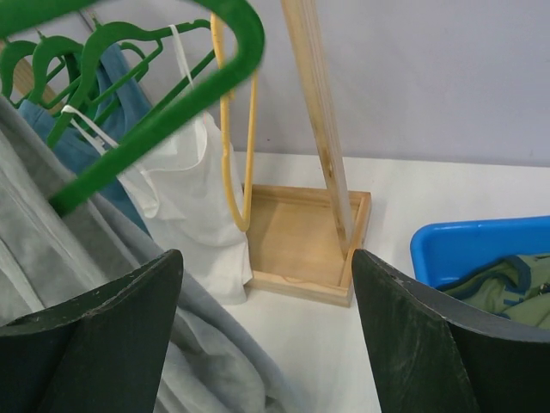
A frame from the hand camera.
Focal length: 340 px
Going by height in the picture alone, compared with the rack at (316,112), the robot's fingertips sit lower.
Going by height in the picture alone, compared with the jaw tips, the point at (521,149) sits higher.
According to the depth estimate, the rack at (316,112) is 405 mm from the camera.
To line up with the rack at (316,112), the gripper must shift right.
